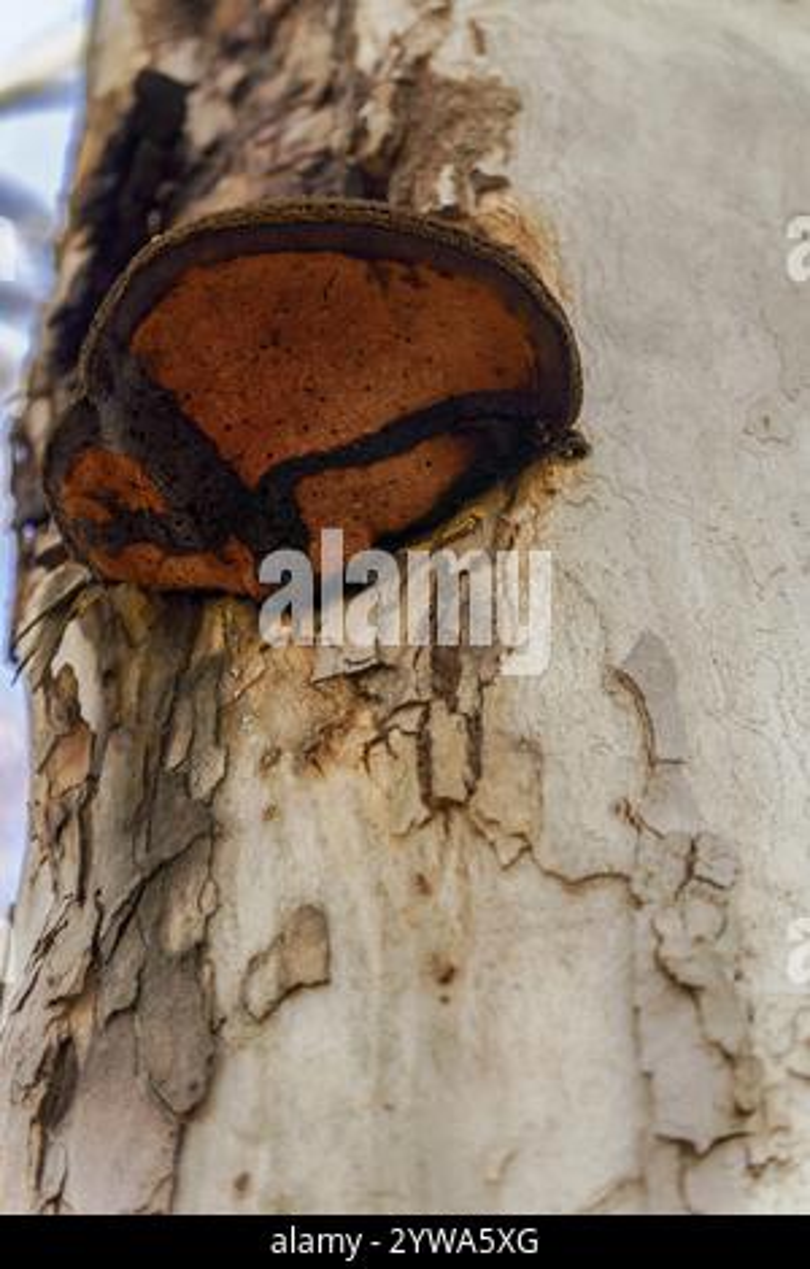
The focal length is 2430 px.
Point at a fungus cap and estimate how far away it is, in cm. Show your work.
Pixel: (301, 390)
Edges: (47, 471), (560, 309)
Size in the image = sqrt((560 - 47)**2 + (471 - 309)**2) = 538 px
True size ~ 21.0 cm
Distance = focal length * true size / size in the image = 2430 * 21.0 / 538 = 94.9 cm
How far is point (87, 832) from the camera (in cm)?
98.4
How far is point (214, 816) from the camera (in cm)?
93.2
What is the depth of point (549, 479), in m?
0.977
